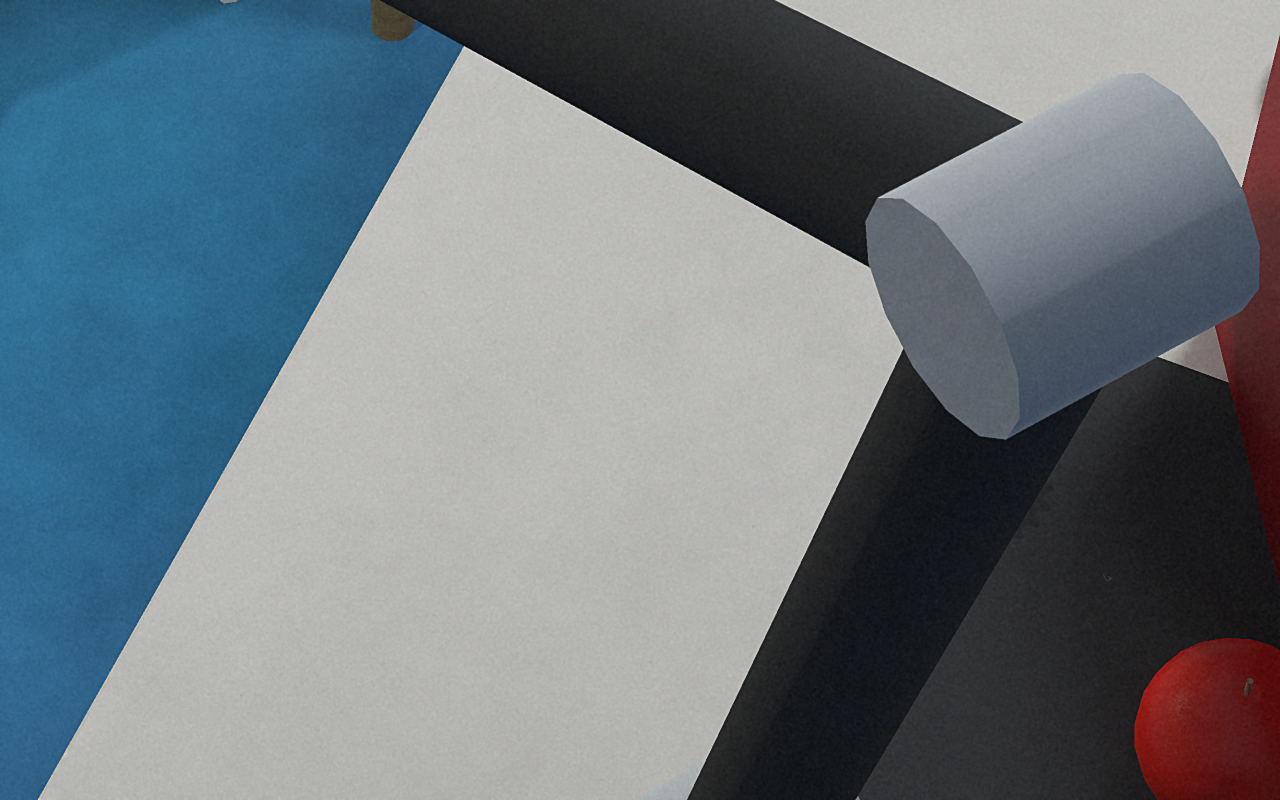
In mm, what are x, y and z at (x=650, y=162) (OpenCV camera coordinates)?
(5, -105, 1960)

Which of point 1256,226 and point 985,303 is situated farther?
point 1256,226

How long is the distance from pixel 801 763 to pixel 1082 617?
381mm

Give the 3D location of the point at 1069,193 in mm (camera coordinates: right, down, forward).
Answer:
(110, -53, 1132)

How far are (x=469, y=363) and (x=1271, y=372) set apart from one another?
0.342 m

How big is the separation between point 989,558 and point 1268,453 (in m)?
0.558

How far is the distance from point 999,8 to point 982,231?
2.949 feet

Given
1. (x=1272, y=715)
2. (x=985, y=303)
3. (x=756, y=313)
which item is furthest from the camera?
(x=756, y=313)

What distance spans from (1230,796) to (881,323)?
0.288 meters

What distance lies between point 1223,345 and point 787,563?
218 mm

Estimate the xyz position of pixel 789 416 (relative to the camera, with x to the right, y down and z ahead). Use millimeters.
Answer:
(64, 7, 1892)

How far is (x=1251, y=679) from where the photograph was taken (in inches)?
68.33

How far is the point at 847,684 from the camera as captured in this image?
1.410 meters

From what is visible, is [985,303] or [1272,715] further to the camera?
[1272,715]

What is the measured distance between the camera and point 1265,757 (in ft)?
5.699

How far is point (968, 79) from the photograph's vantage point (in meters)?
1.989

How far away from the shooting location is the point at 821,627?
1.384 metres

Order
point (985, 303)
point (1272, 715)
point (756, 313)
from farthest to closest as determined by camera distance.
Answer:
1. point (756, 313)
2. point (1272, 715)
3. point (985, 303)

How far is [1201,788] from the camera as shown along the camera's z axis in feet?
5.722

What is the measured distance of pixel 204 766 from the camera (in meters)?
1.797

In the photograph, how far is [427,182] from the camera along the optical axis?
195.1 cm

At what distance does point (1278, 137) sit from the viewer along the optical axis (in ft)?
5.823
